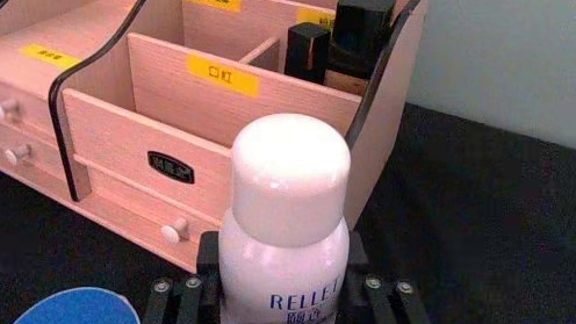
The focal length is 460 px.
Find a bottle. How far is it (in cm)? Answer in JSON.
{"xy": [282, 231], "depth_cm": 12.4}
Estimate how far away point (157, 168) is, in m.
0.248
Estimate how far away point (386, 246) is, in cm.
28.8
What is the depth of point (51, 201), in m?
0.312
